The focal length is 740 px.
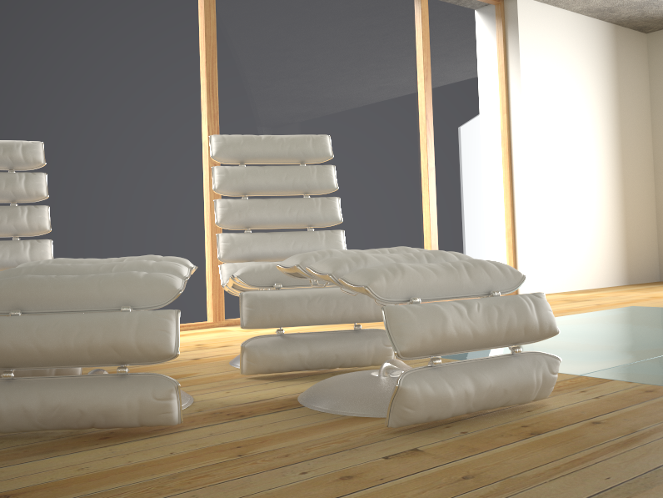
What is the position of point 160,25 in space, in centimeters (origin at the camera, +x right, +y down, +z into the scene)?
(-97, -127, 411)

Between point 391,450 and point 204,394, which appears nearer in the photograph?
point 391,450

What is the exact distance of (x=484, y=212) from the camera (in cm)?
594

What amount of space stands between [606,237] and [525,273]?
1.21m

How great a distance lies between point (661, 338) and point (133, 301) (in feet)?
7.91

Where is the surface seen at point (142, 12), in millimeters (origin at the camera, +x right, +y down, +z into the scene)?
(-1061, -1325, 4041)

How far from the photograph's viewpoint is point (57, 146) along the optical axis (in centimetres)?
372

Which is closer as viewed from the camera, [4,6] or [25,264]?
[25,264]

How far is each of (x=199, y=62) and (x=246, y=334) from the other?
1632mm

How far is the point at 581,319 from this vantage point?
4.18 meters

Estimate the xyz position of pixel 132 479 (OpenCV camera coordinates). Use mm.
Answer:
(-393, 454, 1461)

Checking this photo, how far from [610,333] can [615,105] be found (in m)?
4.09

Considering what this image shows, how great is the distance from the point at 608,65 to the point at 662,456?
6.09 metres

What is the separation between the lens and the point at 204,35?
14.1 feet

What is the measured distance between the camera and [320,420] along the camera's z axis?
1.92m

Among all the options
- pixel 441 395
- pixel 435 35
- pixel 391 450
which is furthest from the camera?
pixel 435 35

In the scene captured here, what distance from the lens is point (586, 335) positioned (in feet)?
11.4

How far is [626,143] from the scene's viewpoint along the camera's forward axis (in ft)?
23.3

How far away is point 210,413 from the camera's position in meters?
2.03

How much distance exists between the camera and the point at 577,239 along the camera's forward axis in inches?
256

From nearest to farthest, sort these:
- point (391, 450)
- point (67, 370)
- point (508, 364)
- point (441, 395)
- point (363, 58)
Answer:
point (391, 450)
point (441, 395)
point (508, 364)
point (67, 370)
point (363, 58)

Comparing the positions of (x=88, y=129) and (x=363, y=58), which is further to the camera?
(x=363, y=58)

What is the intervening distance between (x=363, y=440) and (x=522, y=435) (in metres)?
0.36
